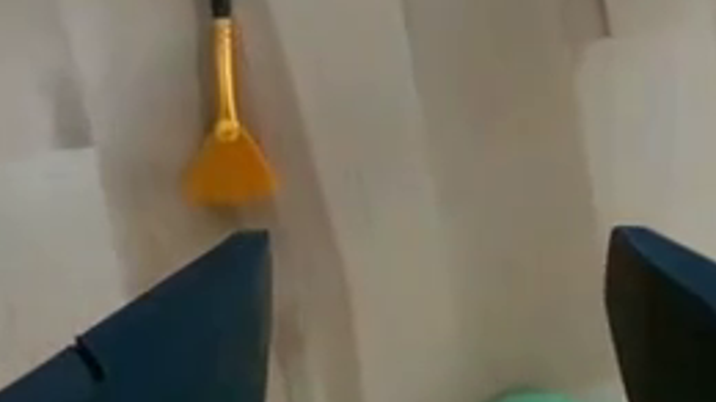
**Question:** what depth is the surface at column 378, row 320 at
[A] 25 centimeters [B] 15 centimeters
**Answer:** A

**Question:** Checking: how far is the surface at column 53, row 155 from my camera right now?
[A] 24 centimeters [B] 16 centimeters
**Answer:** A

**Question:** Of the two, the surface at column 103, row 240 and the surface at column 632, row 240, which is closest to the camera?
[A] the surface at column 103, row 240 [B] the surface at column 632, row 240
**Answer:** B

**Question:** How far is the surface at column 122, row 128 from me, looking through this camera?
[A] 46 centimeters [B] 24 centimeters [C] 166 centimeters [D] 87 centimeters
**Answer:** B

